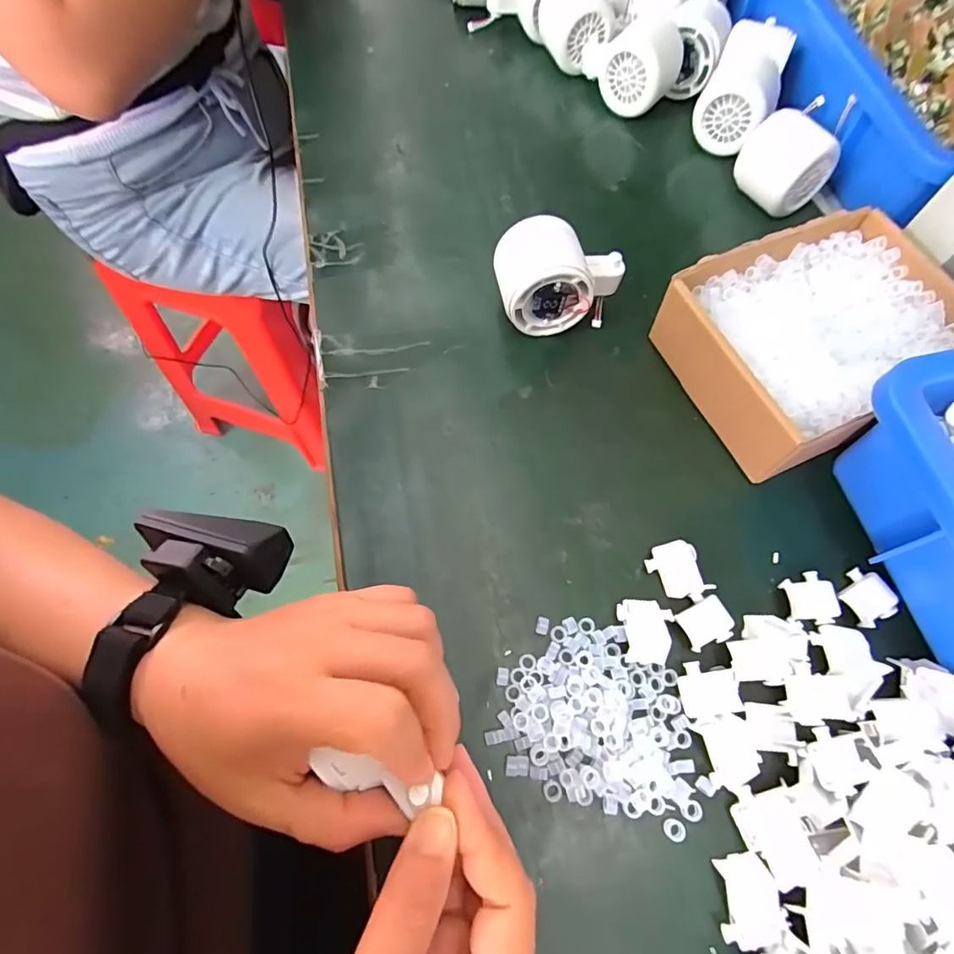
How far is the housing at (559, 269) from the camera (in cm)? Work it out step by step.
Edges: (493, 269), (625, 269)
Physical size ≈ 8.8 cm
Size in pixels = 625 − 493 = 132 px
Focal length ≈ 510 px
Distance = focal length × physical size ÷ size in pixels = 510 × 8.8 ÷ 132 = 34.0 cm
